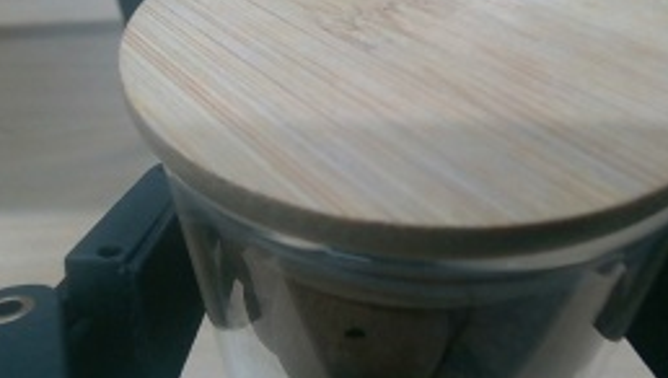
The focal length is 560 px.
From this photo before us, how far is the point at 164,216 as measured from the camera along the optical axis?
7.9 centimetres

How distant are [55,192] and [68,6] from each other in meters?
0.214

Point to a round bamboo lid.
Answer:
(431,60)

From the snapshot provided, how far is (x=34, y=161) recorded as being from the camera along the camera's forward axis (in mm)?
295

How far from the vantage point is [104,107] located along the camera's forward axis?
33.1 cm

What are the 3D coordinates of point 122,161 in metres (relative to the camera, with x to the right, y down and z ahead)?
(-0.108, -0.014, 0.291)

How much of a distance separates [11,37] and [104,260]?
40.2 cm

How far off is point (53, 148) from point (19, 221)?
0.056 m

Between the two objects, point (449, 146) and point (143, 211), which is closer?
point (449, 146)

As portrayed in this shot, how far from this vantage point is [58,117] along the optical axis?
12.81 inches

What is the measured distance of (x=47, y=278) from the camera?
0.764 ft

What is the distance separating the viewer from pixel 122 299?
0.071 m

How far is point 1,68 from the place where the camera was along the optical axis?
368 millimetres

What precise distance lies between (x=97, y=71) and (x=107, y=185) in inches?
4.68

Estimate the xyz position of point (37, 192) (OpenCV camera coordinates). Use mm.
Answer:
(-143, 2, 276)

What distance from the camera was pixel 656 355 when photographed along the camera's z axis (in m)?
0.084
